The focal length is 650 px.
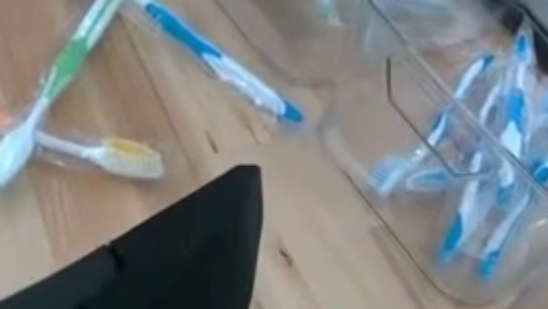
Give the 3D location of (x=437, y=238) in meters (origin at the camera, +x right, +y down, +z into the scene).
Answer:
(0.093, 0.047, 0.367)

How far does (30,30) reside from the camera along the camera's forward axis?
0.380 meters

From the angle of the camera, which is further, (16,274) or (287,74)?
(287,74)

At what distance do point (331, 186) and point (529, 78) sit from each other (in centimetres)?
19.3

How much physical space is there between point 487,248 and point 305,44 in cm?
18.2

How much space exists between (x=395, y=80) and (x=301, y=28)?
3.25 inches

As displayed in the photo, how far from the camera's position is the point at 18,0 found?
1.284ft

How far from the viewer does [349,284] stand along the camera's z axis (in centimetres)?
33.5

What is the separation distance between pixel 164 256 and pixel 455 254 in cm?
30.7

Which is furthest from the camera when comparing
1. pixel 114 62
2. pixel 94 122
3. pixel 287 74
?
pixel 287 74

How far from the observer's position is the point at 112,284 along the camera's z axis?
0.229ft

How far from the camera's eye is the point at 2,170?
0.316 m

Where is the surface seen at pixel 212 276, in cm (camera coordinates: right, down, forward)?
(-0.7, 1.5, 8.4)

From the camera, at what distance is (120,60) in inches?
15.18

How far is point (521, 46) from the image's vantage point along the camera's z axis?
48.2 cm

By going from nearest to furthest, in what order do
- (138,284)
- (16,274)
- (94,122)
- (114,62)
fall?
1. (138,284)
2. (16,274)
3. (94,122)
4. (114,62)

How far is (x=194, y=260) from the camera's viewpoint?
7.7cm

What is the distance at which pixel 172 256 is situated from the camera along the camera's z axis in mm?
76

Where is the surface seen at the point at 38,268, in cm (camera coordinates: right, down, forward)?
(-9.9, 4.7, 29.7)

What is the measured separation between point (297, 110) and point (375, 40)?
0.208ft

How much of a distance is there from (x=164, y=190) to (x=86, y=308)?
0.277 metres

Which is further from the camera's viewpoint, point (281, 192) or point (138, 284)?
point (281, 192)
